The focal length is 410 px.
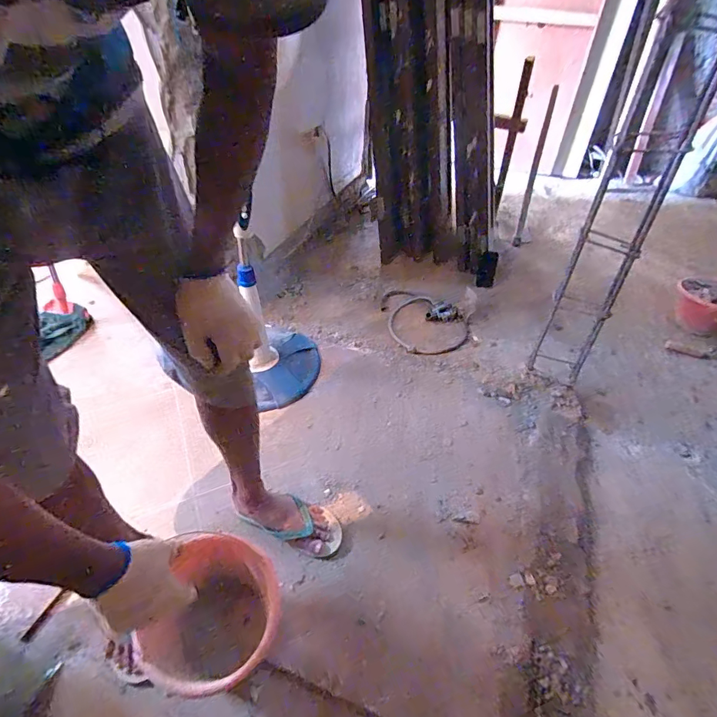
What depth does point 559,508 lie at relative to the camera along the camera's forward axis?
1073 mm

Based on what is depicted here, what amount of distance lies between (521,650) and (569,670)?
0.10m

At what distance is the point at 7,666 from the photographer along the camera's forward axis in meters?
0.77

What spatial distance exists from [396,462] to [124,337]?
1171 mm

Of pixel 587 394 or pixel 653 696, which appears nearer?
pixel 653 696

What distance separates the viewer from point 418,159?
2.11 meters

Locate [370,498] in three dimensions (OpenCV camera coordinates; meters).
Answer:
(0.032, 0.365, 1.077)

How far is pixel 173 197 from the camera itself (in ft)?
1.90

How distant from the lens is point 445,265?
2113 mm

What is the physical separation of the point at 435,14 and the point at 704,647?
2227 mm

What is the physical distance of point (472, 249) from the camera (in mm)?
2129

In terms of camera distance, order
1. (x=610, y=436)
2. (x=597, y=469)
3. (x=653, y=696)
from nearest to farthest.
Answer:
1. (x=653, y=696)
2. (x=597, y=469)
3. (x=610, y=436)

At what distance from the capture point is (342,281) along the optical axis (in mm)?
1961

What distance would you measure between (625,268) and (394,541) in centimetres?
95.4

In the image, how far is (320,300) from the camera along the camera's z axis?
187.5cm

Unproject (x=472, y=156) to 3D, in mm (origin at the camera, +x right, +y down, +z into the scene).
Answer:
(546, -969, 1982)

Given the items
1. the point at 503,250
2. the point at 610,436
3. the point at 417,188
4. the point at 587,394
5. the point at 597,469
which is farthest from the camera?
the point at 503,250

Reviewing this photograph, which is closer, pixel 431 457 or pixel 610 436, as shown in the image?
pixel 431 457

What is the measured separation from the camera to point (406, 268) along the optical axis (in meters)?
2.12

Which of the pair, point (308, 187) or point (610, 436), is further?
point (308, 187)

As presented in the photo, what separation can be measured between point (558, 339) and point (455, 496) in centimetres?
87.6

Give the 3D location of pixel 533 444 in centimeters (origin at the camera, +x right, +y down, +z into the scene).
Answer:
(52.2, 25.4, 121.6)

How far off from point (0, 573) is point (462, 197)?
7.208 ft
